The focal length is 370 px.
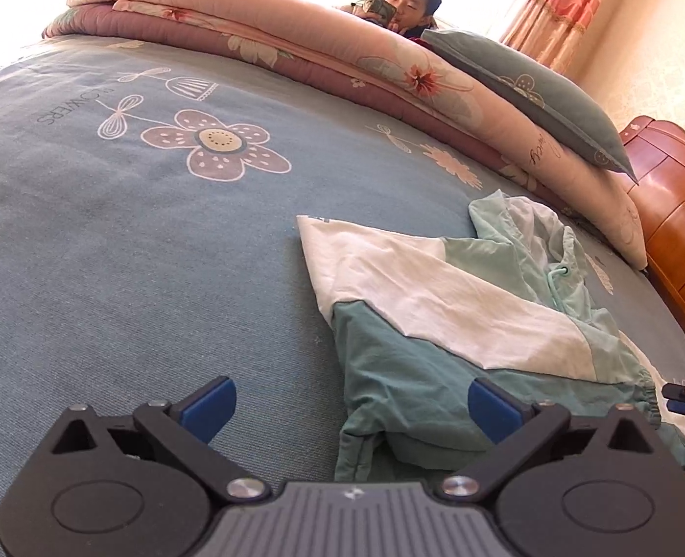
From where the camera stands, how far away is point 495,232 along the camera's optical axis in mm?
408

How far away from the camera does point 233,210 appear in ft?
0.984

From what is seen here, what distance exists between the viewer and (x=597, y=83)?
1668mm

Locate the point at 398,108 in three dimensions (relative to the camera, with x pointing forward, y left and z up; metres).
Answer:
(0.779, -0.128, 0.396)

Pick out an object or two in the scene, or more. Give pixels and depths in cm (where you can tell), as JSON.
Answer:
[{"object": "blue sheet", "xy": [111, 268], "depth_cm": 20.7}, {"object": "striped curtains", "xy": [559, 5]}]

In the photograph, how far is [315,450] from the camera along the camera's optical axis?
175 mm

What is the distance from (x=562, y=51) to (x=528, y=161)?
68.59 inches

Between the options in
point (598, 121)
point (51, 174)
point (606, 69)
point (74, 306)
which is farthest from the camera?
point (606, 69)

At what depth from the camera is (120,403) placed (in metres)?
0.152

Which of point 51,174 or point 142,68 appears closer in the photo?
point 51,174

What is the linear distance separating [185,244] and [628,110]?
86.91 inches

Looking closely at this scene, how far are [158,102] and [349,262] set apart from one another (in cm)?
37.0

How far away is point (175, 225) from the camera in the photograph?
258 mm

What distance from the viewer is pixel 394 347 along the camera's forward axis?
0.191 m

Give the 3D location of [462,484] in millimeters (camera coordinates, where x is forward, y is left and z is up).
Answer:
(59, -23, -39)

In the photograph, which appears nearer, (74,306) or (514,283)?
(74,306)

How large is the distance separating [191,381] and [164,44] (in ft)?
2.891

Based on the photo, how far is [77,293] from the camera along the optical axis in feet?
0.598
